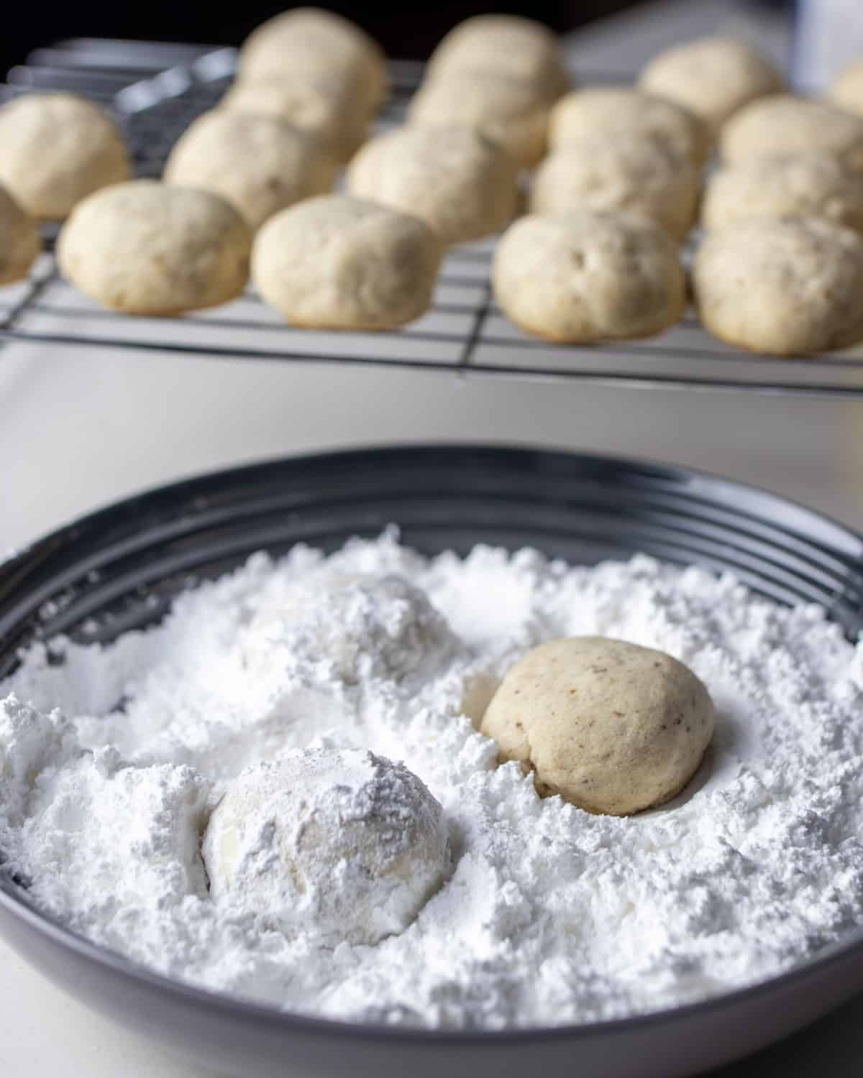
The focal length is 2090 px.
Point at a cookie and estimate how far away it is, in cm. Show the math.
Location: (602, 722)
Endpoints: (490, 703), (708, 742)
Span in pixels = √((708 - 490)² + (742 - 703)²) = 221 px
Actual span ≈ 3.6 cm
Distance from the camera = focal length × actual span / span in pixels = 2090 × 3.6 / 221 = 34.0 cm
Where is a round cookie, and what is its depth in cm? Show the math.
Location: (329, 843)
Endpoints: (206, 834), (448, 854)
Span in pixels = √((448 - 206)² + (854 - 834)²) = 243 px
Actual span ≈ 3.6 cm
Distance from the camera = focal length × actual span / span in pixels = 2090 × 3.6 / 243 = 31.0 cm
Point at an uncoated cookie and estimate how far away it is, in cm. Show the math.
Location: (589, 276)
Endpoints: (492, 269), (684, 282)
Span in pixels = √((684 - 492)² + (282 - 269)²) = 192 px
Actual span ≈ 4.0 cm
Distance from the camera = focal length × actual span / span in pixels = 2090 × 4.0 / 192 = 43.5 cm
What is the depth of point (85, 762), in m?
0.334
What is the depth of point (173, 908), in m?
0.303
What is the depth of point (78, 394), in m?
0.520
